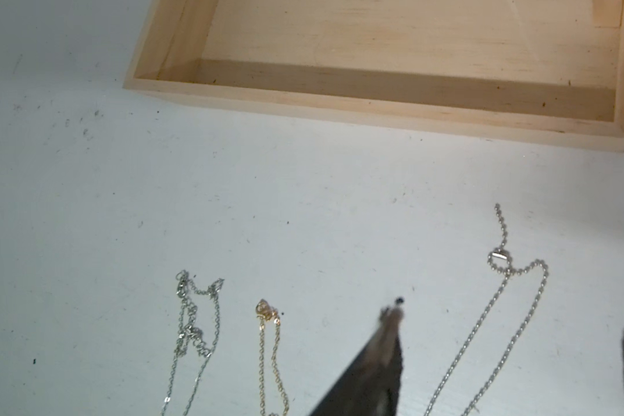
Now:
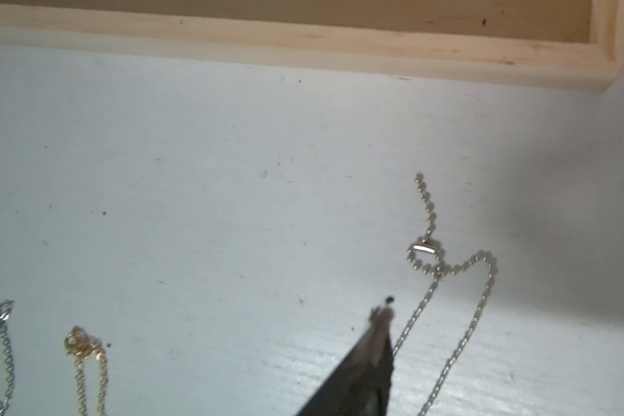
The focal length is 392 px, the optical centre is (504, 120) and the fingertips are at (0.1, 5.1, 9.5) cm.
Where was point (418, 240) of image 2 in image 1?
[495, 249]
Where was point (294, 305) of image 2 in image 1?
[407, 292]
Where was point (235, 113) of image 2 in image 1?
[377, 159]
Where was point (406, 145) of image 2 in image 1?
[489, 185]
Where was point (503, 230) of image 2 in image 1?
[553, 245]
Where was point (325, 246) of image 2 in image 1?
[431, 251]
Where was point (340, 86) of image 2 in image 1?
[446, 143]
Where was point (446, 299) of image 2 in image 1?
[513, 292]
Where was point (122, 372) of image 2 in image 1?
[290, 333]
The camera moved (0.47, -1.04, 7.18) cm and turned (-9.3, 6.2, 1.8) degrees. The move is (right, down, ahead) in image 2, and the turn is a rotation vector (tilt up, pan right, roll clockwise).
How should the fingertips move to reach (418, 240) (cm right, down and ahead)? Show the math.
Same point in image 1: (495, 249)
Lens distortion: small, but non-square pixels can throw off triangulation
Estimated depth ≈ 14.3 cm
Right of the camera ≈ -3.1 cm
Down from the camera ≈ 4.1 cm
Offset = (right, down, depth) - fingertips = (-3.1, 4.1, 14.3) - (0.1, 5.1, 9.5) = (-3.2, -1.0, 4.8) cm
Would the fingertips close on that exact spot? no
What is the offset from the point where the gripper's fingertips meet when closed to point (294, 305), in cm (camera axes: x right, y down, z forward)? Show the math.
Same point in image 1: (407, 292)
Lens distortion: small
With the camera's turn undone = (407, 292) rotated by (9.3, -6.2, -1.8) degrees = (372, 228)
Disparity in x = 372 - 294 = 78 px
Pixels from centre = 372 - 504 = -132 px
Depth = (focal length * move right - pixels from centre * move ahead) / disparity = (392 * 0.47 - (-132) * 7.18) / 78 = (184.24 - (-947.76)) / 78 = 1132 / 78 = 14.5 cm
Right of the camera ≈ -7.8 cm
Down from the camera ≈ 6.4 cm
Offset = (right, down, depth) - fingertips = (-7.8, 6.4, 14.5) - (0.1, 5.1, 9.5) = (-7.9, 1.3, 5.0) cm
Would the fingertips close on that exact spot? no
